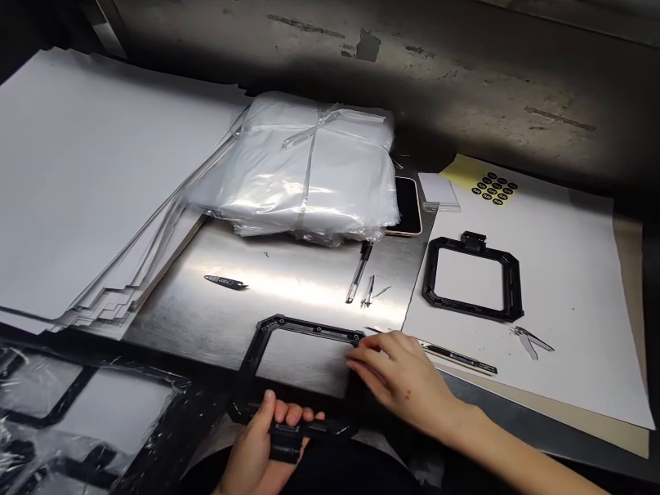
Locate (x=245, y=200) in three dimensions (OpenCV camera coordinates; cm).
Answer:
(-10.8, -7.8, 32.2)

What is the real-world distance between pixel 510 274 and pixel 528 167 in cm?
29.2

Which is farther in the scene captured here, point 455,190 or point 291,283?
point 455,190

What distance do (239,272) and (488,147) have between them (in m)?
0.519

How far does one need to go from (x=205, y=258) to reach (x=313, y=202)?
17.7cm

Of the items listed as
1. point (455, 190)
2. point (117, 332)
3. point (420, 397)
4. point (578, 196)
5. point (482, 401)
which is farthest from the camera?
point (578, 196)

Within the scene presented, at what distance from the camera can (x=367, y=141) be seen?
1.253 ft

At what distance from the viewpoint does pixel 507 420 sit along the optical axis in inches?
12.03

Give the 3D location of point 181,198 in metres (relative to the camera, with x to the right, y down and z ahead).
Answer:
(-0.196, -0.084, 0.328)

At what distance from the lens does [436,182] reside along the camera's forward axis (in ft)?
1.587

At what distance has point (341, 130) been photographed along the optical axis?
1.232 feet

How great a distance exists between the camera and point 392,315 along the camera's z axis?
341 millimetres

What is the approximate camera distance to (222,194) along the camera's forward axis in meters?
0.325

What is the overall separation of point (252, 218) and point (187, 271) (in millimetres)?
125

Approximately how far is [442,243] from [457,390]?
25.4 centimetres

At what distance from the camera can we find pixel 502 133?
468 millimetres

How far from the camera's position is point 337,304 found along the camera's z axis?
33.6cm

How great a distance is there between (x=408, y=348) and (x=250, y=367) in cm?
17.1

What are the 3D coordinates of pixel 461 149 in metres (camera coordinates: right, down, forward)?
(0.244, -0.243, 0.515)

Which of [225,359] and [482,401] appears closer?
[225,359]

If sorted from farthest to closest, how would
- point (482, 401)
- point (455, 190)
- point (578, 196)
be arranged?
point (578, 196) > point (455, 190) > point (482, 401)

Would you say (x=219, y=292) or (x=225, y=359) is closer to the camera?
(x=225, y=359)

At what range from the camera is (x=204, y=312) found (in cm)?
30.1
